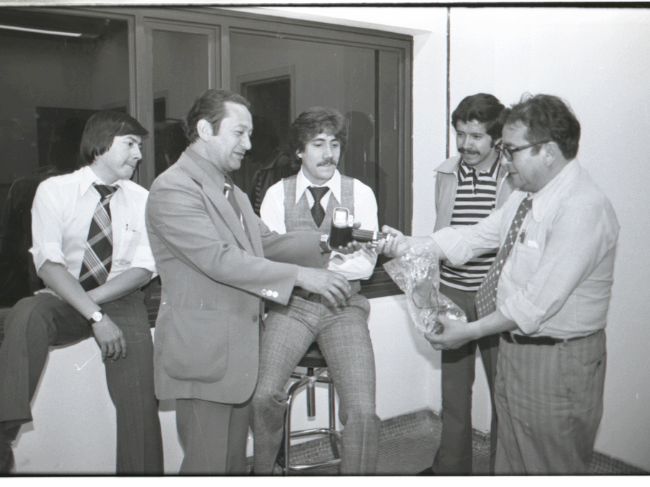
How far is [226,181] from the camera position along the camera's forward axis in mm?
2000

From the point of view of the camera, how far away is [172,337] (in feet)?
6.09

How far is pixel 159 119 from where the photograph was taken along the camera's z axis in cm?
200

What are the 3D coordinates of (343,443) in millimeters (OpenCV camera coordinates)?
(63, 671, 2007)

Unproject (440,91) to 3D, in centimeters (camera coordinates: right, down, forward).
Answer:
(43, -56, 224)

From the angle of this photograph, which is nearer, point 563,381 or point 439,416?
point 563,381

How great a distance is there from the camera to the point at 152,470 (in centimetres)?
209

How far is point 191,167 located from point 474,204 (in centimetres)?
104

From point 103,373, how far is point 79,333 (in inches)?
6.6

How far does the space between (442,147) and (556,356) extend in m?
0.86

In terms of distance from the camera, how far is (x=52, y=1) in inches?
74.1

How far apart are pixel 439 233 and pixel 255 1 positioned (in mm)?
1038

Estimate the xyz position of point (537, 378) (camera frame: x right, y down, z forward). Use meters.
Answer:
(0.66, 0.42, 1.89)

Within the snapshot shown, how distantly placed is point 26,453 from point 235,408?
0.71 metres

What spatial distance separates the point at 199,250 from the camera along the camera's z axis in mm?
1807

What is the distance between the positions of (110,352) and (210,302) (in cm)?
45

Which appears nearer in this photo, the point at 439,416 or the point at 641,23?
the point at 641,23

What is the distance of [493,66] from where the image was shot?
2.16 meters

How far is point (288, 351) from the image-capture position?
2.09 metres

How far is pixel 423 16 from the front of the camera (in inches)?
82.5

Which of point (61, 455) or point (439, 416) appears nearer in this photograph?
point (61, 455)
